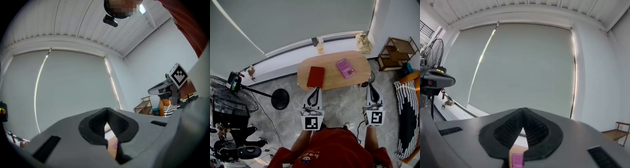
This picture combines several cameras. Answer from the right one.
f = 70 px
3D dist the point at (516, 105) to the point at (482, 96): 0.61m
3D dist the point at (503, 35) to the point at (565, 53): 1.32m
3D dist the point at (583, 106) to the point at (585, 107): 0.02m
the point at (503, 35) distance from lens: 1.22m
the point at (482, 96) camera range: 1.06m
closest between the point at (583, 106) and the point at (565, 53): the point at (583, 106)
